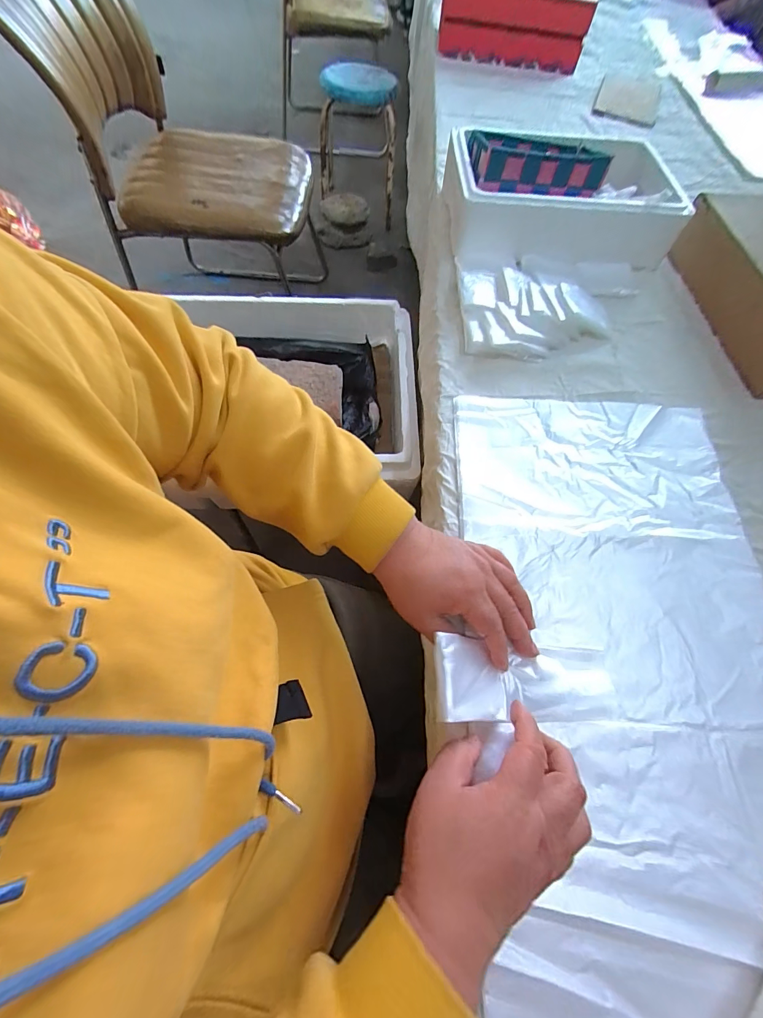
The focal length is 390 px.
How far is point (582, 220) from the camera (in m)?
0.535
